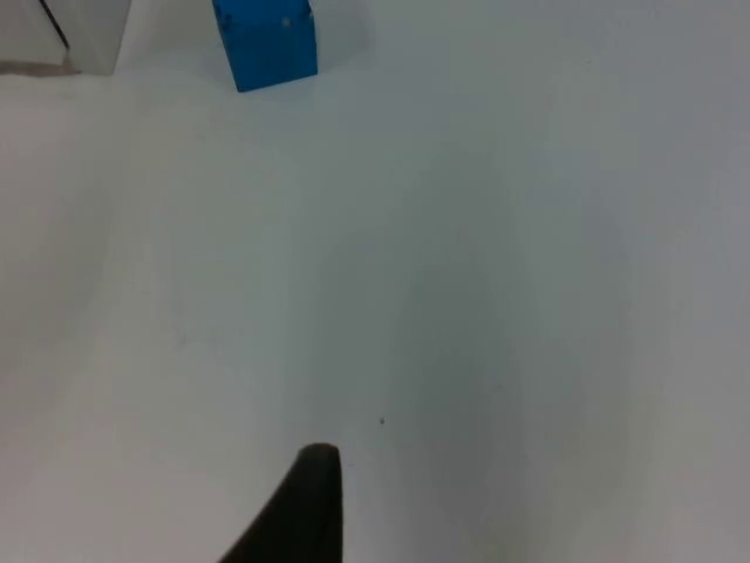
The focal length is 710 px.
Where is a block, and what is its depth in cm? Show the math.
Position in the image: (265, 43)
Endpoints: (224, 47), (314, 26)
Span in the image = sqrt((314 - 224)^2 + (47 - 26)^2) = 92 px
Physical span: about 4.9 cm
Depth = focal length * physical span / span in the image = 710 * 4.9 / 92 = 37.8 cm
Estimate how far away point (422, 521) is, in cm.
33.6
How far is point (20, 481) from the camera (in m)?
0.34
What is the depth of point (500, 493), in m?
0.34
